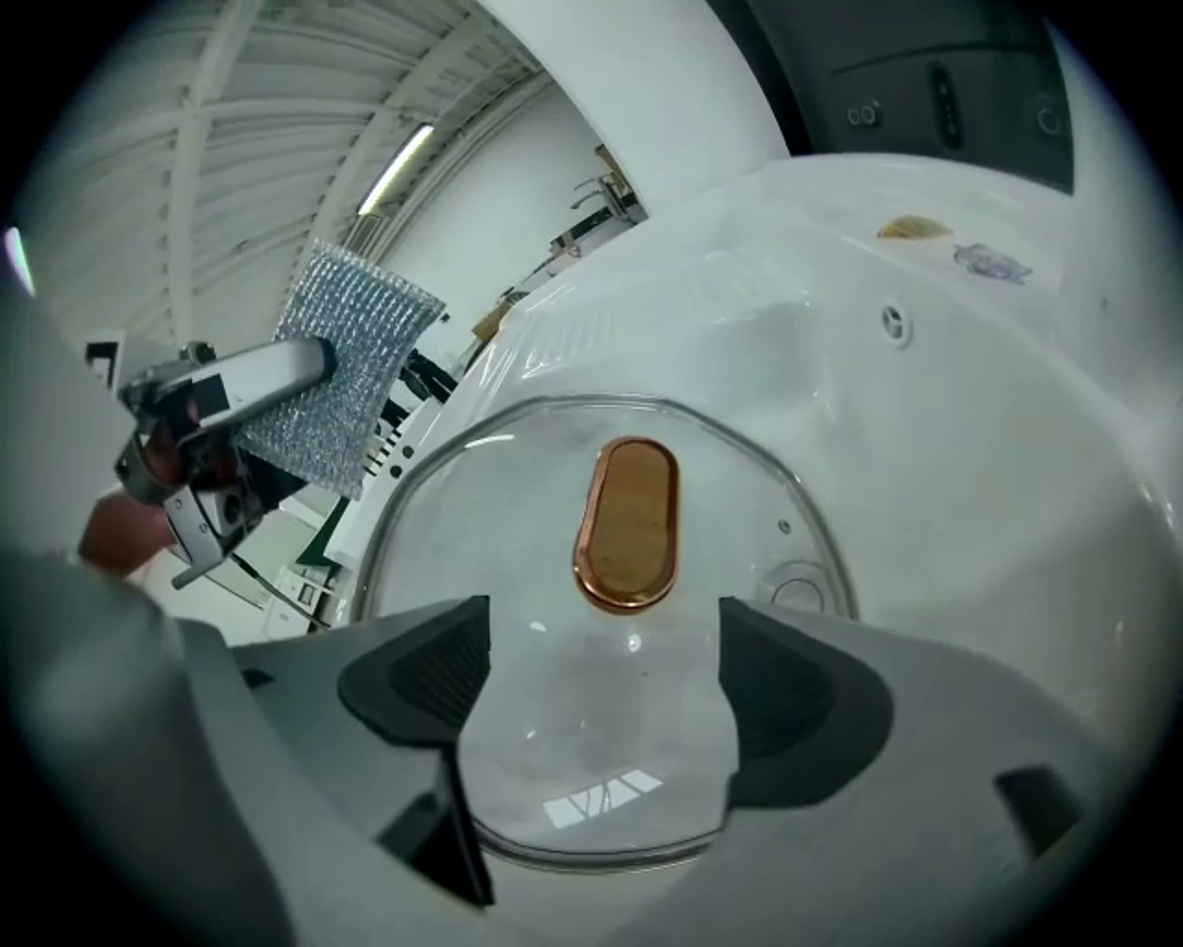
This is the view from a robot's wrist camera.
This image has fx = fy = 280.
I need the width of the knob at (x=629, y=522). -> 3.5 cm.
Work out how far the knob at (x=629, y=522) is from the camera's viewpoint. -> 9.6 cm.
